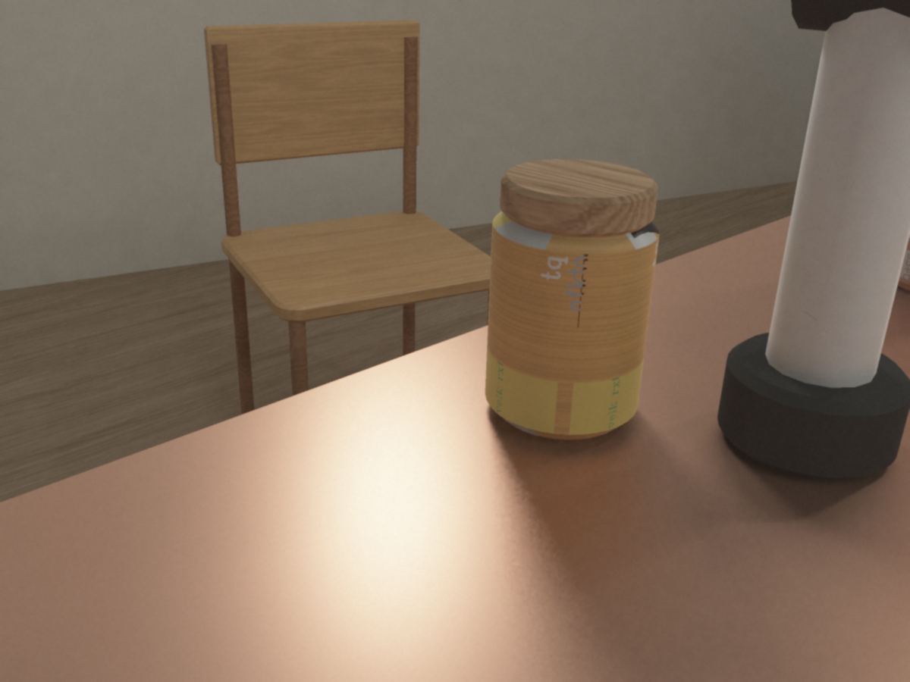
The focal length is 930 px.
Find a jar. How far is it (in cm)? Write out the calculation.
Pixel: (570, 295)
Opposite edges: (565, 438), (579, 159)
Apparent size = √((579 − 565)² + (438 − 159)²) = 279 px
True size ≈ 11.4 cm
Depth = focal length × true size / apparent size = 930 × 11.4 / 279 = 38.0 cm
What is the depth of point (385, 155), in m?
3.130
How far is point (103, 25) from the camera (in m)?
2.583
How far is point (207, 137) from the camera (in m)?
2.834
